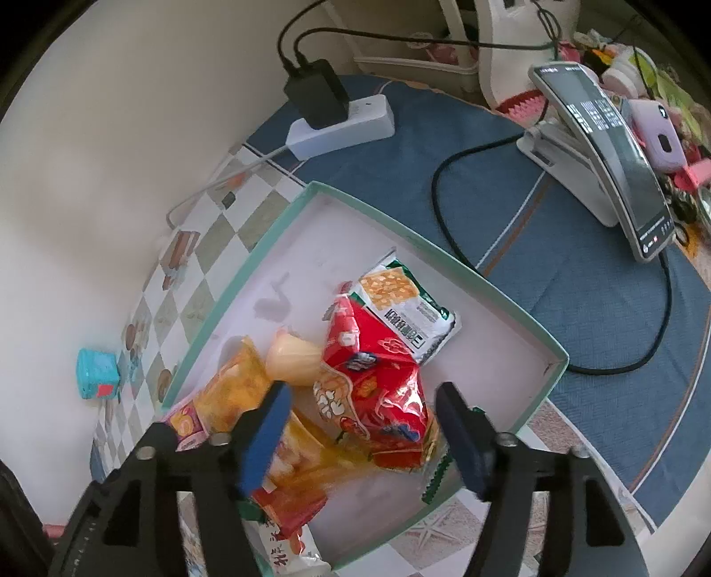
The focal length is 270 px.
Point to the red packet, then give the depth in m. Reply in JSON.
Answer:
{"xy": [378, 391], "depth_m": 0.138}

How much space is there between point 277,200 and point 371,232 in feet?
0.414

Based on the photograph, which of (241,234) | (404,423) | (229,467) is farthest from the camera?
(241,234)

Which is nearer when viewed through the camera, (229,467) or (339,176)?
(229,467)

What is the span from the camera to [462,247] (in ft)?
0.600

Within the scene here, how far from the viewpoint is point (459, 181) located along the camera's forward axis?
0.638 ft

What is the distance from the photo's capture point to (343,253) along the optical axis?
0.712 ft

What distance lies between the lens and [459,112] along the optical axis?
0.688 feet

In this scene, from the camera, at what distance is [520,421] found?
0.122m

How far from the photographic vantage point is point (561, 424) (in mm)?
130

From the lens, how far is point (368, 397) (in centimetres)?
13.8

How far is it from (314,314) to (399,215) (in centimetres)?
10.4

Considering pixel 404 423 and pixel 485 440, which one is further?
pixel 404 423

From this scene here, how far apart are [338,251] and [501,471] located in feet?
0.635

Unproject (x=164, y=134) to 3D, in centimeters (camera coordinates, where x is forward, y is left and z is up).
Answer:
(24.9, 27.9, 25.4)

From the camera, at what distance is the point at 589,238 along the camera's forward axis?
0.475ft

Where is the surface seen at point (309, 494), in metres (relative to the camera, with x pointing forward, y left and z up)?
(0.150, 0.033, -0.121)
